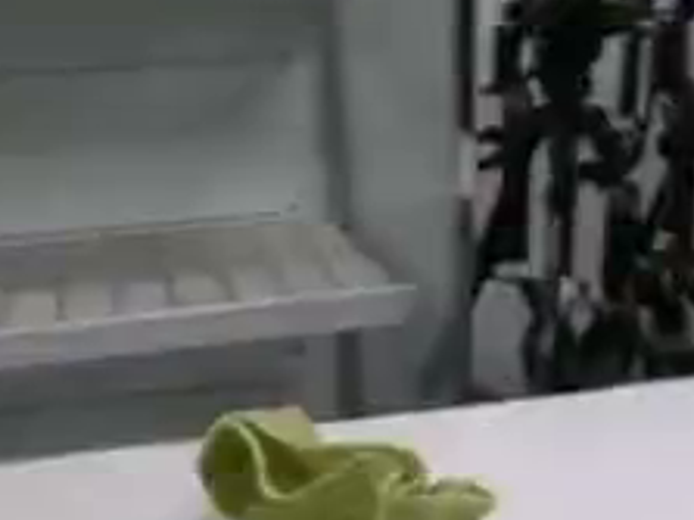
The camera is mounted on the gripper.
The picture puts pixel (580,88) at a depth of 1.2 m.
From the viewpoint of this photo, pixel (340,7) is 1.3 m away.
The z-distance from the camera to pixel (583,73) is 1.2 m.
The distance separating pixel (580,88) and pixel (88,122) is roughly 0.6 m.
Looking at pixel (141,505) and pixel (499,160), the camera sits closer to pixel (141,505).
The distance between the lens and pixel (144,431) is 1.4 m.
